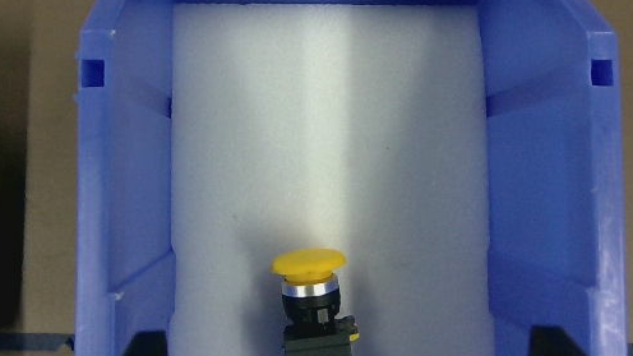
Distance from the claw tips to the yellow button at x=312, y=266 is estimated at 13cm.
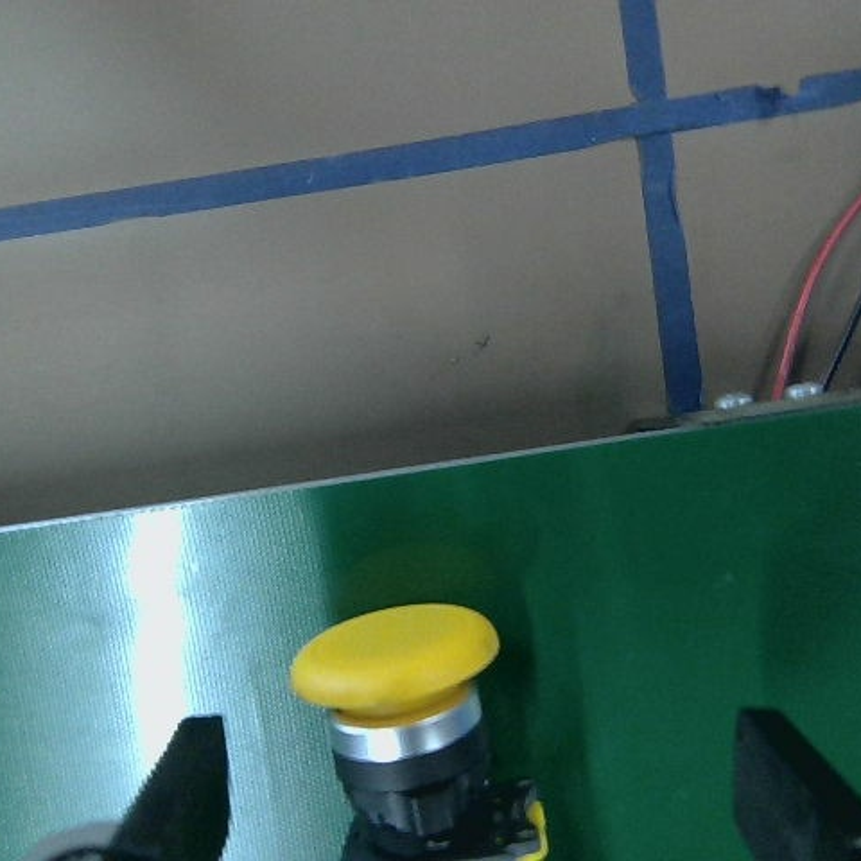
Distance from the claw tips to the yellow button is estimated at 2cm.
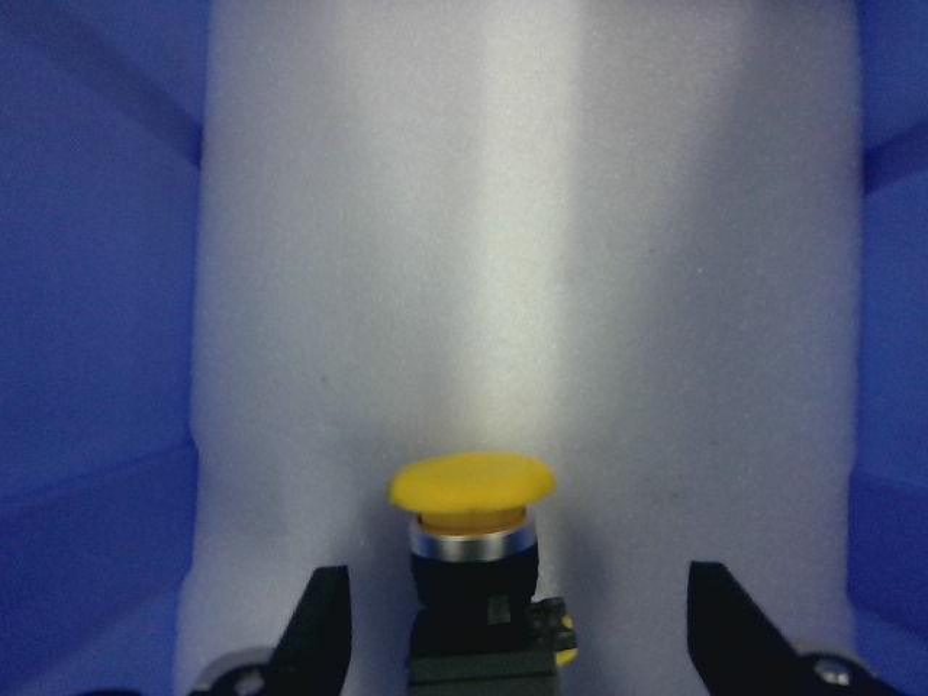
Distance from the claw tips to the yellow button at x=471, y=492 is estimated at 3cm.
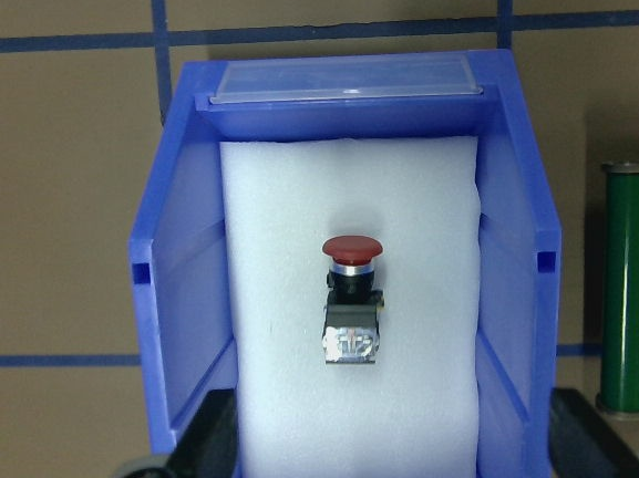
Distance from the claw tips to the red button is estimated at 16cm.
